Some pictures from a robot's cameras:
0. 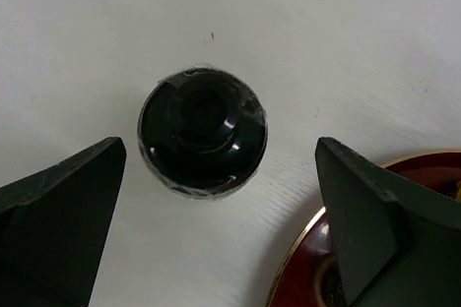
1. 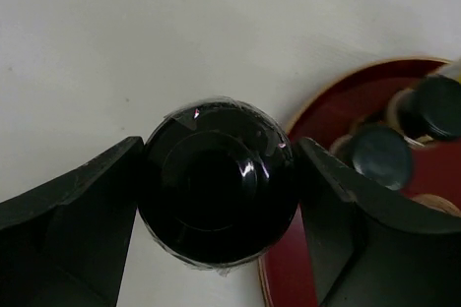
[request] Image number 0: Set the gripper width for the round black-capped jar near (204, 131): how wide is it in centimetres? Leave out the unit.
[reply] 5.7
